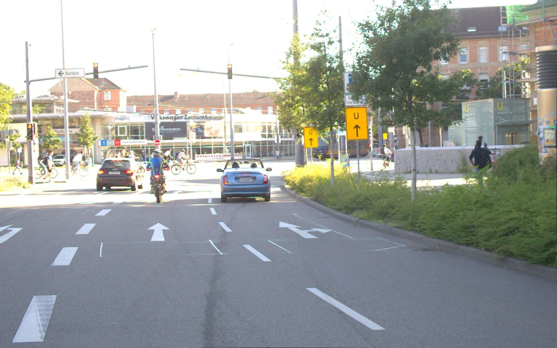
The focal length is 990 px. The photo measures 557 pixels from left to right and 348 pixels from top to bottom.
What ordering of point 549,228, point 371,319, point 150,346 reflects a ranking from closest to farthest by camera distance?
point 150,346, point 371,319, point 549,228

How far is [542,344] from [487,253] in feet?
21.2

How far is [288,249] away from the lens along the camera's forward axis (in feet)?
54.3

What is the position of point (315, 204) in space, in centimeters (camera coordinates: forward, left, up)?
(3041, -118, -104)

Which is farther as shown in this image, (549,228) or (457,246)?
(457,246)

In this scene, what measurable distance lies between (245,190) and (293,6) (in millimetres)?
14277

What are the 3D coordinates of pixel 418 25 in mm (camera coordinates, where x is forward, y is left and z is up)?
(20080, -2862, 2906)

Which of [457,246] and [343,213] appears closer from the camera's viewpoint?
[457,246]

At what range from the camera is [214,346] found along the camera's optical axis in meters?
8.12

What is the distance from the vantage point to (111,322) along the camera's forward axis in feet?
30.4

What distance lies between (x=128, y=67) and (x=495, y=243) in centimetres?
3797

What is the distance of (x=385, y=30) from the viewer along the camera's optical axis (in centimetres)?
2057

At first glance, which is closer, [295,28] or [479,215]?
[479,215]

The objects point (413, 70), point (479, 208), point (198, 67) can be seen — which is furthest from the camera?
point (198, 67)

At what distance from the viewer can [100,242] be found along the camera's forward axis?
1796 centimetres

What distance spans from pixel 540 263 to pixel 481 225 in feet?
6.08

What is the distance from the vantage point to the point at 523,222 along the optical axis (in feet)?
45.3

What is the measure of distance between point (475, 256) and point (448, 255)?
55cm

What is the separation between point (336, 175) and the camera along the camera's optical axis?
35718 millimetres

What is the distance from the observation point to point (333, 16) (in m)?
32.7

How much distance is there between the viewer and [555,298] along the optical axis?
1072 centimetres

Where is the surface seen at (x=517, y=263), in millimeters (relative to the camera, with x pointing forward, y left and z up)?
(13390, -3250, -1242)

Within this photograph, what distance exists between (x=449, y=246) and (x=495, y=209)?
0.96 m
